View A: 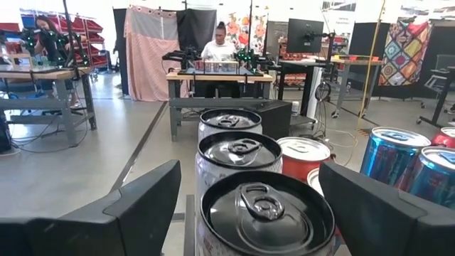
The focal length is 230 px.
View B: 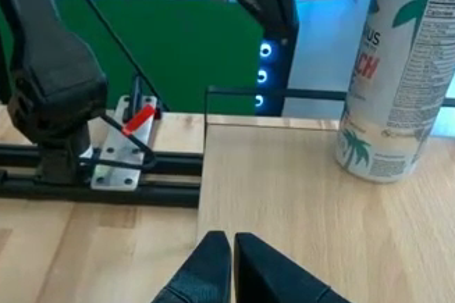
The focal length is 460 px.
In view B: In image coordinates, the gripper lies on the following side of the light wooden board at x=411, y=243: left.
